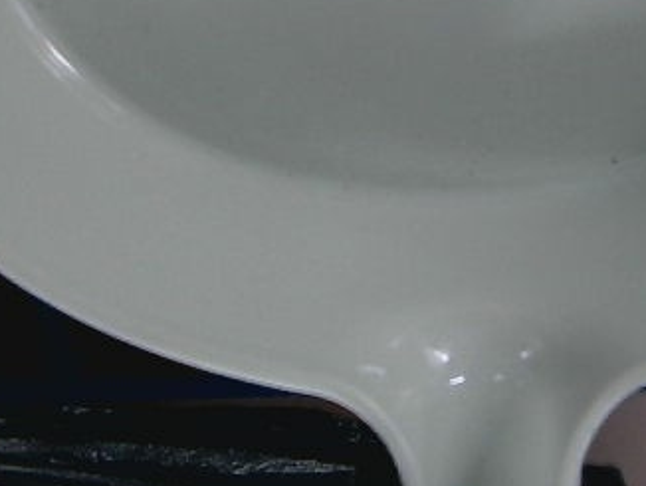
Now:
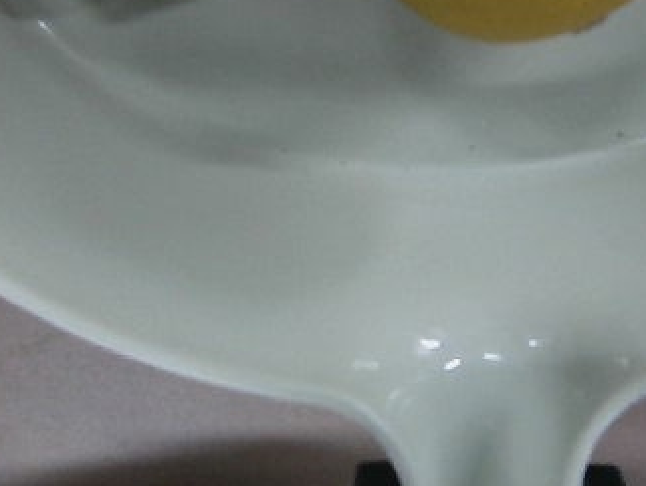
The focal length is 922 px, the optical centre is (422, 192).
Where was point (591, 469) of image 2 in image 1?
on the gripper
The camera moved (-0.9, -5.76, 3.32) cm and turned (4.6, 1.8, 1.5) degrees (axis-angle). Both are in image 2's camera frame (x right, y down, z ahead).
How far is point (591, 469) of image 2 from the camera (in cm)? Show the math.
Match in image 1: it moves with the camera, so can't triangulate
Depth by eye ≈ 15.5 cm
